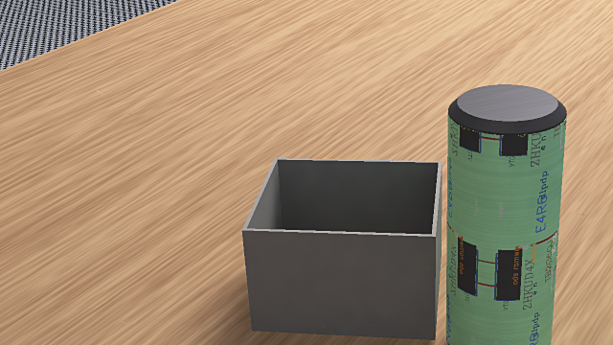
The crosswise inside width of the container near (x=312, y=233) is 8.3 centimeters.
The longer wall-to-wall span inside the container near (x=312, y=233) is 9.4 centimeters.
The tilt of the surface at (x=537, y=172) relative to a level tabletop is 90°.
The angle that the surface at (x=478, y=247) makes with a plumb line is 0°.
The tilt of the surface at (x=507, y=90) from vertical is 90°.
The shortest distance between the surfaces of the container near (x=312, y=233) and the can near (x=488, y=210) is 0.5 centimeters.
